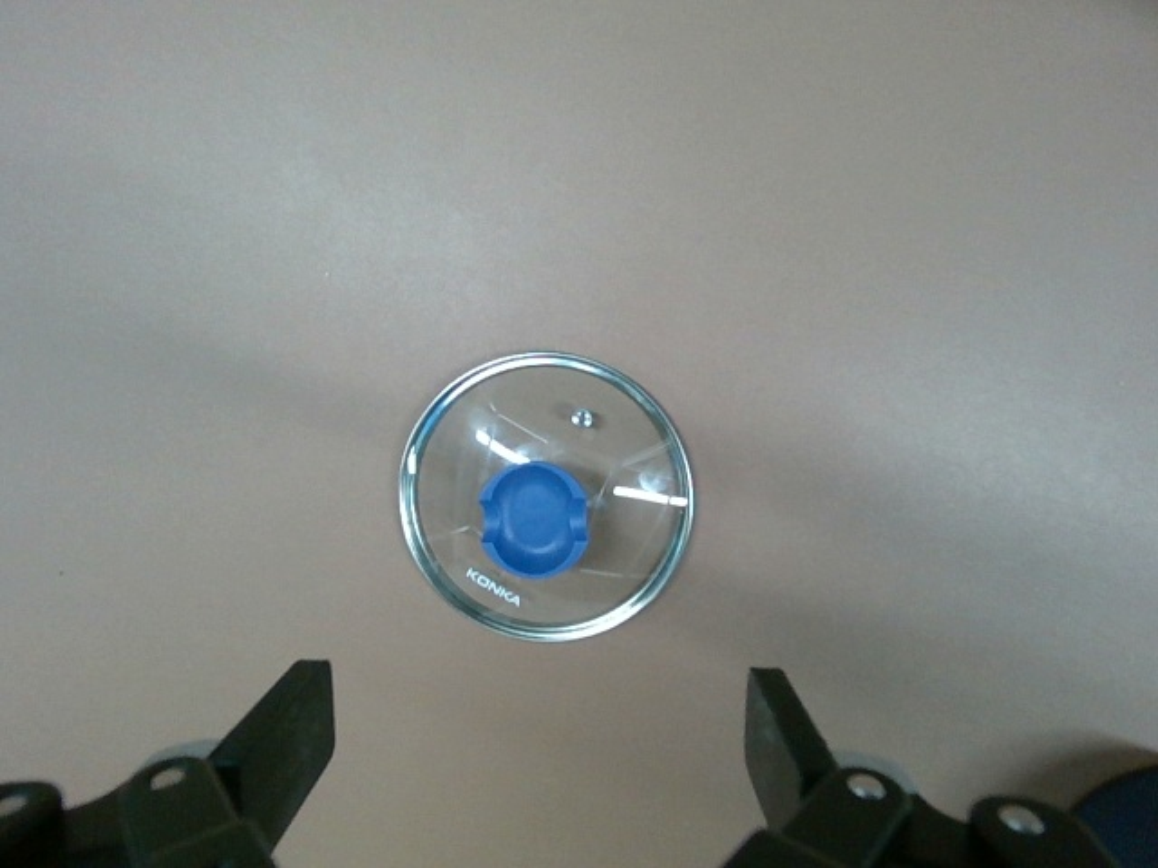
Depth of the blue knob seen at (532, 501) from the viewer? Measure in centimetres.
Roughly 36.1 centimetres from the viewpoint.
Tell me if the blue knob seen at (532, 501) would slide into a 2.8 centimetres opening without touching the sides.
No.
